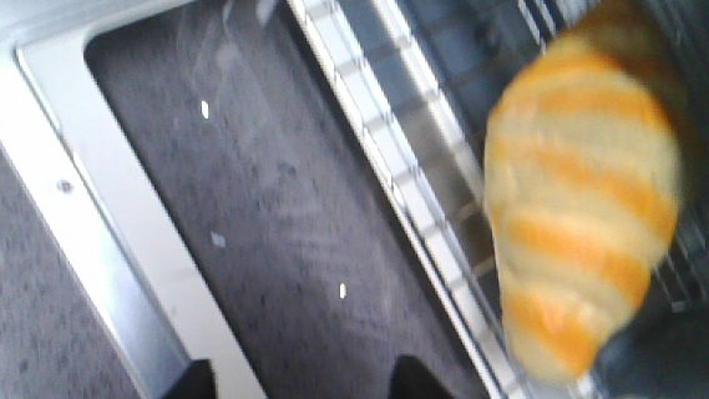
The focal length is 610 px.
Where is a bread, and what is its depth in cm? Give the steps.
Pixel: (580, 200)
Edge pixels: (575, 23), (596, 358)
Size in pixels = √((596 − 575)² + (358 − 23)²) = 336 px
Actual size ≈ 11.8 cm
Depth = focal length × actual size / size in pixels = 610 × 11.8 / 336 = 21.4 cm
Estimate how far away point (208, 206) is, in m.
0.270
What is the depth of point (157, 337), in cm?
22.2
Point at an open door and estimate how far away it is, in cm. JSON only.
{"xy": [273, 223], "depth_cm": 28.0}
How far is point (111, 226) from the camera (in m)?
0.221
